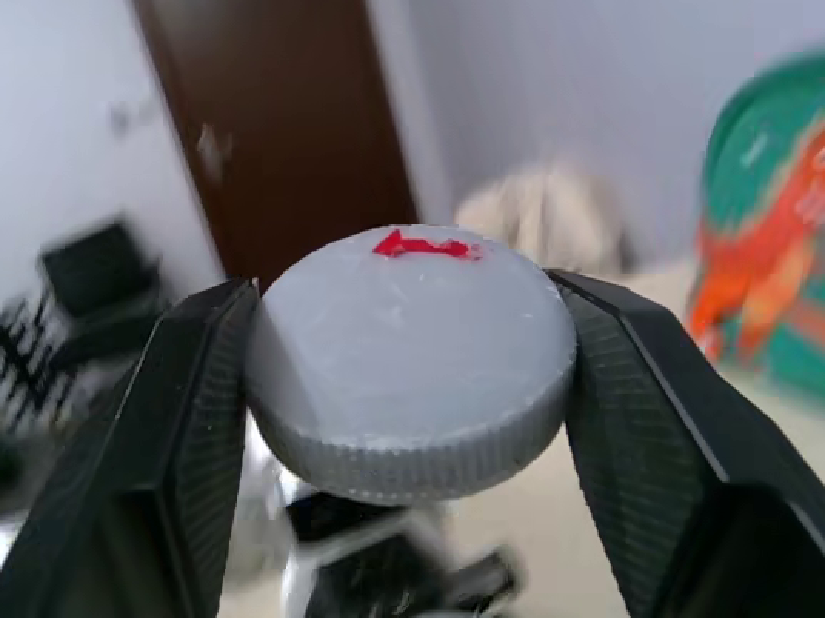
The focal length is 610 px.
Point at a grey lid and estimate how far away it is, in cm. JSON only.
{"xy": [410, 375], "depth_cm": 8.0}
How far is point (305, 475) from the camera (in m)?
0.08
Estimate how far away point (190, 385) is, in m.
0.07
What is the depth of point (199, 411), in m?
0.07
